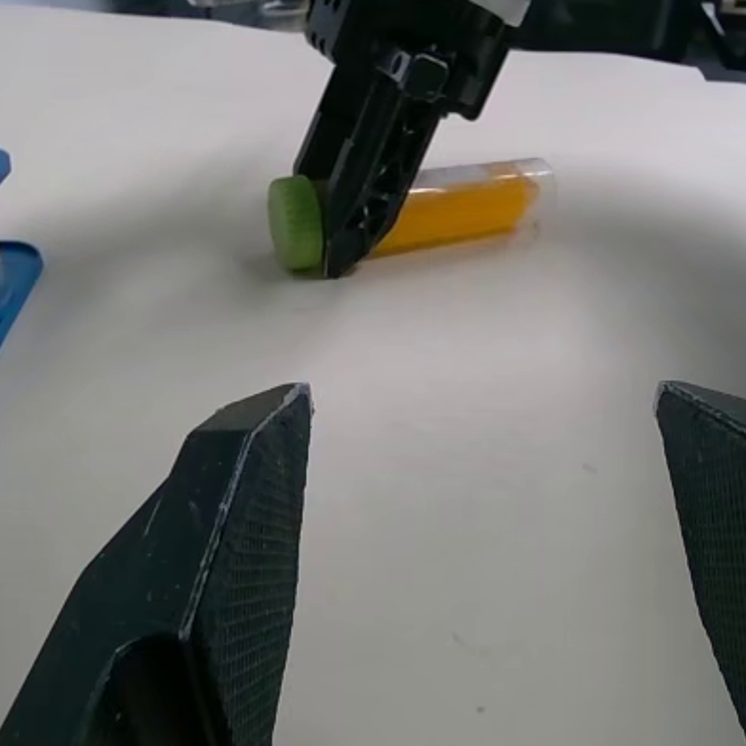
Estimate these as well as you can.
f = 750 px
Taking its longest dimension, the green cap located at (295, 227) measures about 3.5 cm.
